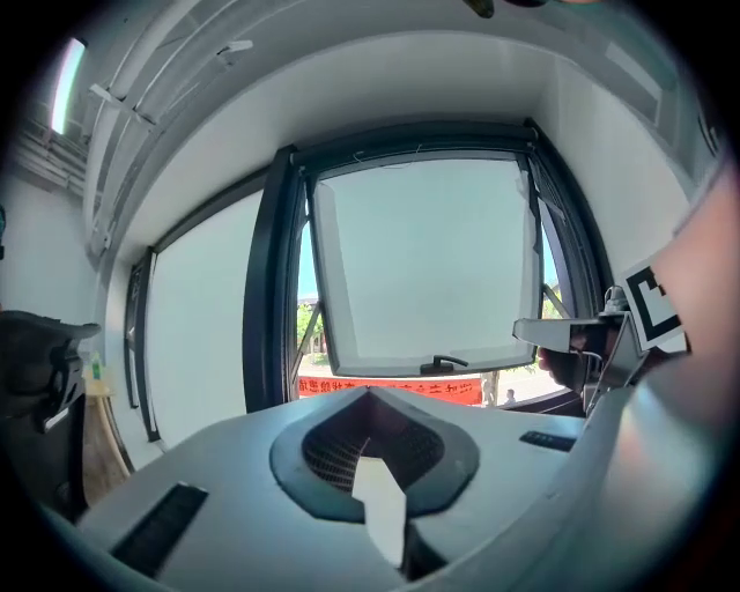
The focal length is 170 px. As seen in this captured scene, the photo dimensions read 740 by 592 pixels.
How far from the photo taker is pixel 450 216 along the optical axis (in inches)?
20.74

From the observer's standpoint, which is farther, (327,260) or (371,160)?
(327,260)

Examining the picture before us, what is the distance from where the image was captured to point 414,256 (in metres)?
0.572

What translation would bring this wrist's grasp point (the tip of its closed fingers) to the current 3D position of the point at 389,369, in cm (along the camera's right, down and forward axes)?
(6.4, 23.6, 53.3)

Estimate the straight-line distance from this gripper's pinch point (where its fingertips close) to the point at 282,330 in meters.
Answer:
0.376

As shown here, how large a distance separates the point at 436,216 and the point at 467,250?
0.505ft

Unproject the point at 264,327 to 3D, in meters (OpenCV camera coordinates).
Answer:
(-0.258, 0.080, 0.382)

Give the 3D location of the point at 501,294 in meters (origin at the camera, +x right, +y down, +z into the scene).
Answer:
(0.459, -0.002, 0.531)

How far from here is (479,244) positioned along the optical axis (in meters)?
0.522

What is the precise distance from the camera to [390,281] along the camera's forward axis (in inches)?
23.69

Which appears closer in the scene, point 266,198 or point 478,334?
point 266,198

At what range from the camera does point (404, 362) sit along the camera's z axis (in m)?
0.641

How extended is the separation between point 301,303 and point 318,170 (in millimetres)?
461

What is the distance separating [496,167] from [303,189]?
0.687 metres

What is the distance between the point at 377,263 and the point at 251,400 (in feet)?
1.828

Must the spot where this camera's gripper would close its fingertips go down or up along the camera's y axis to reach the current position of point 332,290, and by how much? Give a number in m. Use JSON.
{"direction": "up", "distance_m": 0.069}

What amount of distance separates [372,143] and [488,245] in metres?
0.495

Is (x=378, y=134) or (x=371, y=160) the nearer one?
(x=378, y=134)

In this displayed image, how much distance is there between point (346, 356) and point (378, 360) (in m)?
0.132

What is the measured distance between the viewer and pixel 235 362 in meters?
0.549

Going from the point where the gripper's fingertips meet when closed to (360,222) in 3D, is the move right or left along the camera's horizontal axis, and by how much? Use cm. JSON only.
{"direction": "left", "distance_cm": 4.4}

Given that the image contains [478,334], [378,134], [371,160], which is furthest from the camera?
[478,334]

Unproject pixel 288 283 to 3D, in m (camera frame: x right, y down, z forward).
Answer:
(-0.225, -0.030, 0.452)

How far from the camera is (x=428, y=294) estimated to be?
0.583 meters

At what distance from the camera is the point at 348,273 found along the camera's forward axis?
2.049 ft

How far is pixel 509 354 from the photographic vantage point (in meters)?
0.554

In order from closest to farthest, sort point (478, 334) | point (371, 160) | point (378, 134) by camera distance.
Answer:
point (378, 134) < point (371, 160) < point (478, 334)
